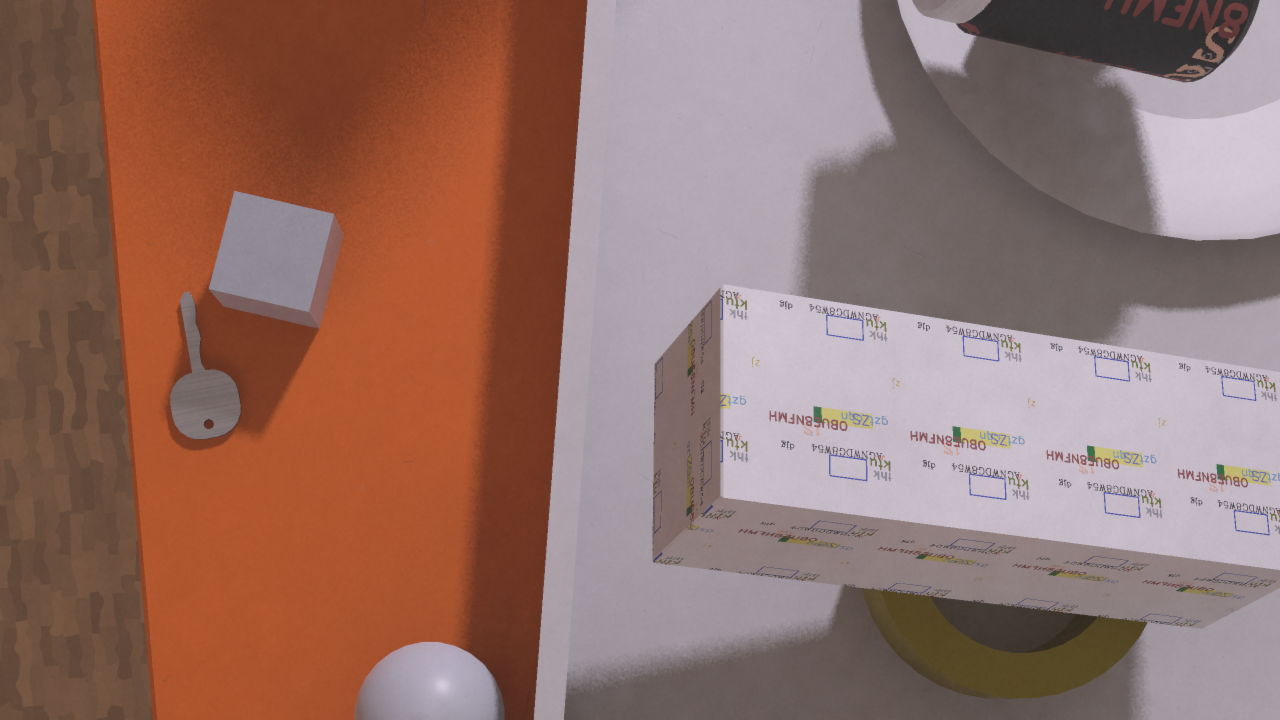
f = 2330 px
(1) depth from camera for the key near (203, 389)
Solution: 36.2 inches
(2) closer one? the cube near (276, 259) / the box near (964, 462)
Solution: the box
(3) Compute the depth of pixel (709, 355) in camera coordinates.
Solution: 30.4 inches
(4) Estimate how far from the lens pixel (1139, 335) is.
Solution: 36.9 inches
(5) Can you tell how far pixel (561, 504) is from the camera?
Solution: 33.3 inches
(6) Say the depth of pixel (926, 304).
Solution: 36.8 inches
